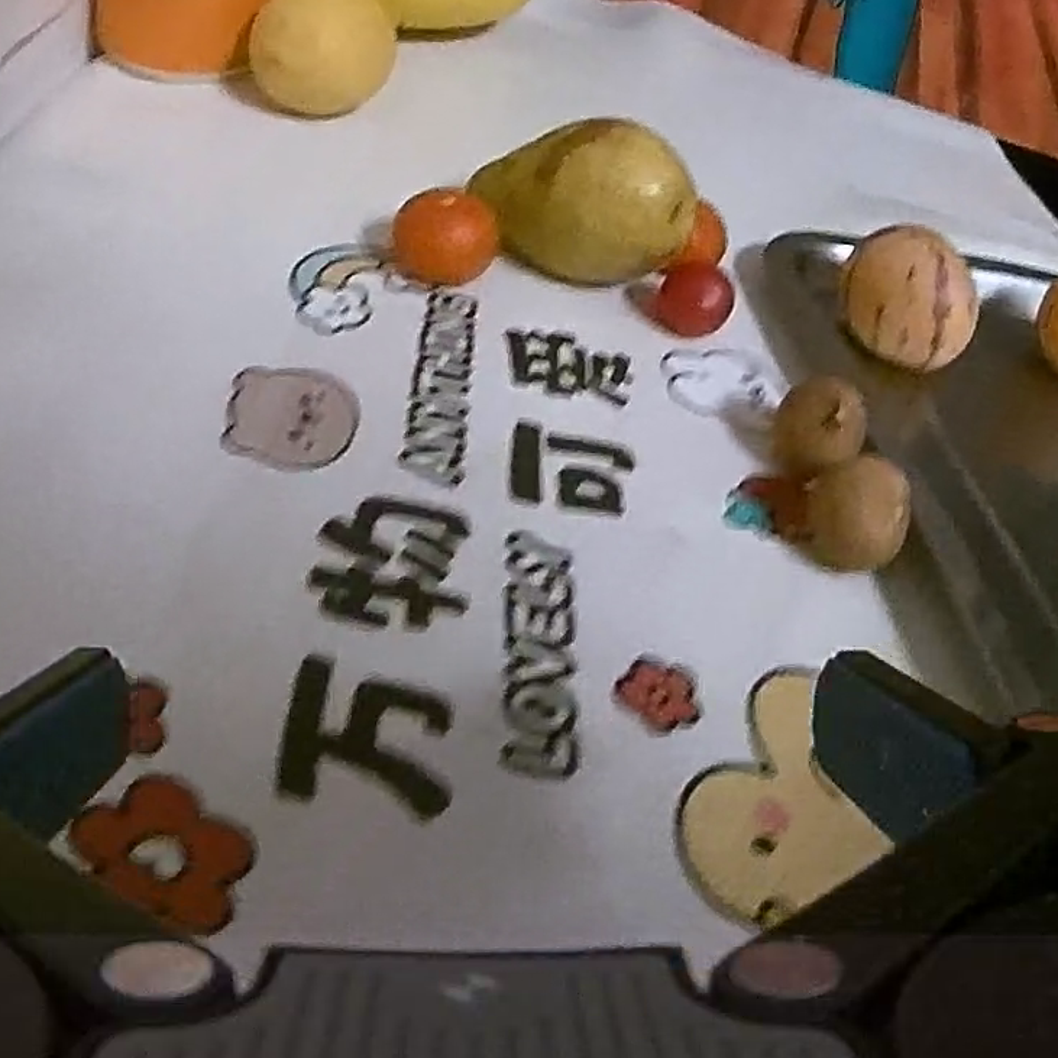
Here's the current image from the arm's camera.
What's the grasp width for the pear at (594, 201)? I'd estimate 6.1 cm.
In the real world, how wide is the small orange at (442, 235)? Approximately 3.2 cm.
So how far away from us is the pear at (594, 201) in this picture? It's roughly 31.8 cm from the lens.
What's the distance to the small orange at (442, 235) from the camera position? The small orange at (442, 235) sits about 31.7 cm away.
